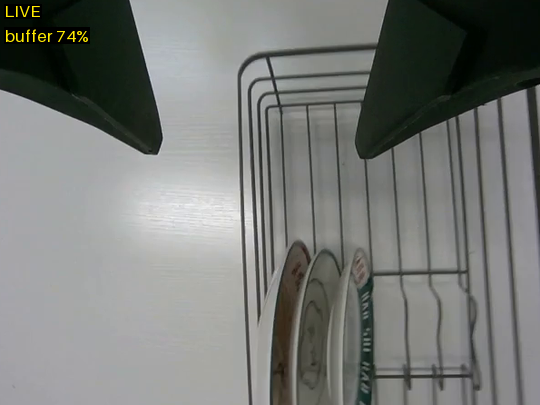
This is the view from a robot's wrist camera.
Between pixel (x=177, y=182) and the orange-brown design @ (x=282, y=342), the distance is 25.1 centimeters.
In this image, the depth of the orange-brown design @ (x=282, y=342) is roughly 23.7 centimeters.
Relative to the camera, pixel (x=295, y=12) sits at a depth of 42.7 centimeters.
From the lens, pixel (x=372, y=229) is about 41.3 centimeters away.
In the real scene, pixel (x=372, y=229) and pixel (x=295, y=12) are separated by 27.3 centimeters, point to point.
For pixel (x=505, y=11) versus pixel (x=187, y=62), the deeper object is pixel (x=187, y=62).
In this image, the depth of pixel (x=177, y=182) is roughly 42.5 centimeters.
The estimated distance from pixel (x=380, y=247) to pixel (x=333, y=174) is 9.9 centimeters.
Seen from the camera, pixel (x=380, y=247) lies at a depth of 41.2 centimeters.
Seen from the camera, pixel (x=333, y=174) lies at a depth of 41.7 centimeters.
